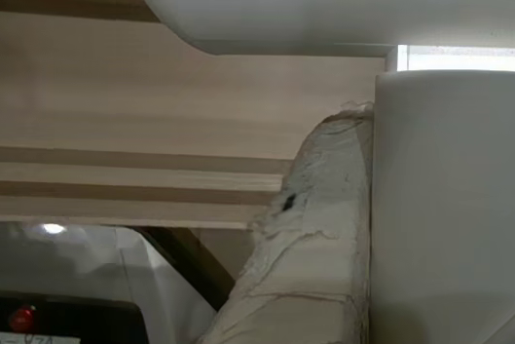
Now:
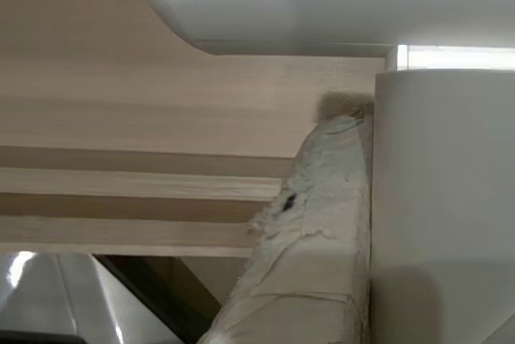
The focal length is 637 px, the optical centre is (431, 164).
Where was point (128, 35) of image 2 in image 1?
[172, 62]
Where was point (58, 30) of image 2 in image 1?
[118, 59]
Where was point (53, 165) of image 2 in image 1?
[119, 165]
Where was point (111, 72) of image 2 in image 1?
[159, 91]
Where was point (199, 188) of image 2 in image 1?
[234, 182]
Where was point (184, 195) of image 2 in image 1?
[224, 187]
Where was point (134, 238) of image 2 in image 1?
[197, 217]
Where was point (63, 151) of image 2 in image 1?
[123, 154]
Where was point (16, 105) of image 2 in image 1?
[84, 118]
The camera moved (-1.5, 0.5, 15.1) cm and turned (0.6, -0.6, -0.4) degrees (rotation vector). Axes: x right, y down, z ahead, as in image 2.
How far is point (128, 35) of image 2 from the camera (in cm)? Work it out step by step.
Match in image 1: (172, 62)
Lens distortion: small
With the camera's turn undone = (172, 62) rotated by (-0.6, 0.6, 0.4) degrees = (181, 67)
Disparity in x = 181 - 128 = 53 px
Pixels from centre = 181 - 431 = -250 px
Depth = (focal length · move right - pixels from centre · move ahead) / disparity = (637 · (-1.5) - (-250) · 15.1) / 53 = (-955.5 - (-3775)) / 53 = 2819.5 / 53 = 53.2 cm
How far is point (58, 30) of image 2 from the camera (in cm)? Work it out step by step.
Match in image 1: (118, 59)
Lens distortion: small
With the camera's turn undone = (118, 59) rotated by (-0.6, 0.6, 0.4) degrees = (127, 64)
Disparity in x = 127 - 58 = 69 px
Pixels from centre = 127 - 431 = -304 px
Depth = (focal length · move right - pixels from centre · move ahead) / disparity = (637 · (-1.5) - (-304) · 15.1) / 69 = (-955.5 - (-4590.4)) / 69 = 3634.9 / 69 = 52.7 cm
